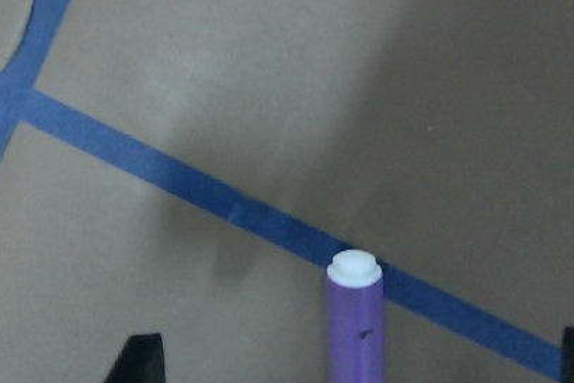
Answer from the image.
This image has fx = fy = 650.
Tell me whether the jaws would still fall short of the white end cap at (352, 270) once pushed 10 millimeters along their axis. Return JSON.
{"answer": true}
